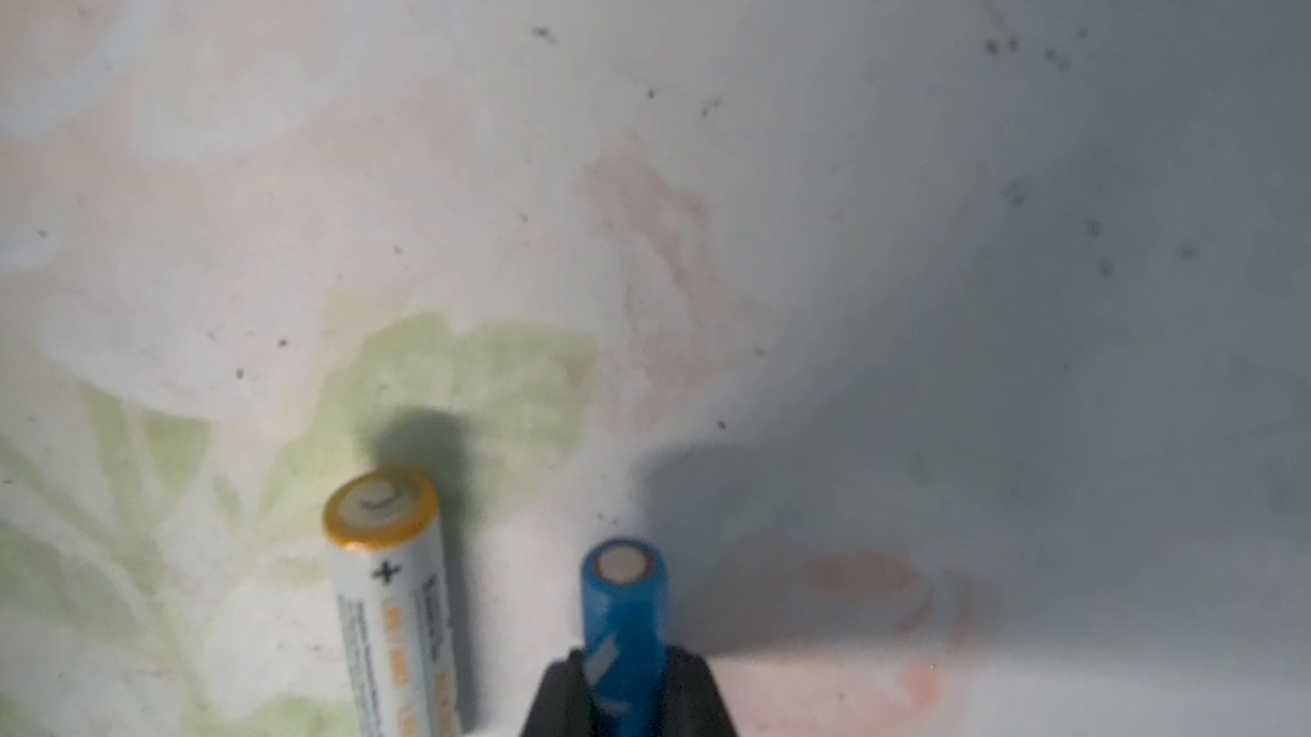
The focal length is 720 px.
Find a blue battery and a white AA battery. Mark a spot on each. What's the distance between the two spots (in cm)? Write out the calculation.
Blue battery: pixel (622, 602), depth ~ 8.4 cm
White AA battery: pixel (397, 645), depth ~ 9.4 cm
Difference across the image ~ 3.1 cm
Depth difference = 9.4 - 8.4 = 1.0 cm
Straight-line distance = sqrt(difference across the image**2 + depth difference**2) = sqrt(3.1**2 + 1.0**2) = 3.3 cm
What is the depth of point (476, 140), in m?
0.08
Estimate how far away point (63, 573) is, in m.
0.12
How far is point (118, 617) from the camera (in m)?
0.12
